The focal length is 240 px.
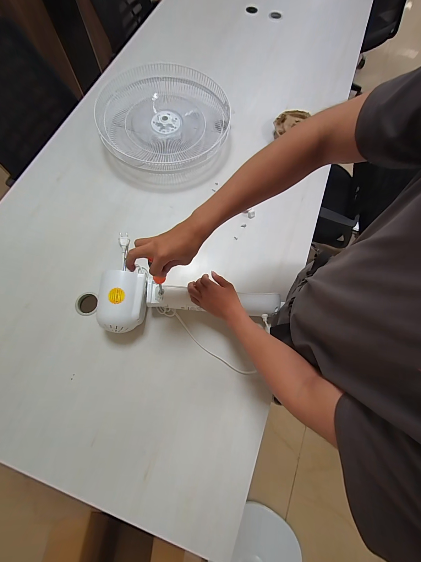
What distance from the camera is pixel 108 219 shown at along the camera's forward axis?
0.754m

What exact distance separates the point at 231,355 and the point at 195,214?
1.281ft

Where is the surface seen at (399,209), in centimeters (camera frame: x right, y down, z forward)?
(23.2, -8.8, 28.9)

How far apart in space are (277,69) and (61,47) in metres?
1.298

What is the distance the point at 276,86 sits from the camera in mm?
1433

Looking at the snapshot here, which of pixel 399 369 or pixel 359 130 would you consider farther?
pixel 359 130

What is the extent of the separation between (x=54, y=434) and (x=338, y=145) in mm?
803

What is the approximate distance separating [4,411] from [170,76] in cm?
113.4

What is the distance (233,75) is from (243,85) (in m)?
0.081

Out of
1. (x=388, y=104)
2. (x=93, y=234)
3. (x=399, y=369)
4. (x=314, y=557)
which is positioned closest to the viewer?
(x=399, y=369)

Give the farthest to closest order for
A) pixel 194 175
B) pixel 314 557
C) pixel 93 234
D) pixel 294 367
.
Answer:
1. pixel 314 557
2. pixel 194 175
3. pixel 93 234
4. pixel 294 367

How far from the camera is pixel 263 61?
1292 mm

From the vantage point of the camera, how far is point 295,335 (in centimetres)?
43.5

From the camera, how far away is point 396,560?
8.82 inches

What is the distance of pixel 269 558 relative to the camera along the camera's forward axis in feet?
3.347

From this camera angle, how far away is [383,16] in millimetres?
1358

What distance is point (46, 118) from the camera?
91.6 centimetres

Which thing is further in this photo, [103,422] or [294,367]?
[103,422]

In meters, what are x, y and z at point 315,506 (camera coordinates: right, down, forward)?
(0.512, 1.093, 1.144)

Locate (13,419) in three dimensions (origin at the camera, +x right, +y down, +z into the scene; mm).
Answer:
(-455, 320, 544)

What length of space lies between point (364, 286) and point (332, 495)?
142.4 centimetres

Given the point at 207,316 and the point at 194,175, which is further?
the point at 194,175

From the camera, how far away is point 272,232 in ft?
2.467
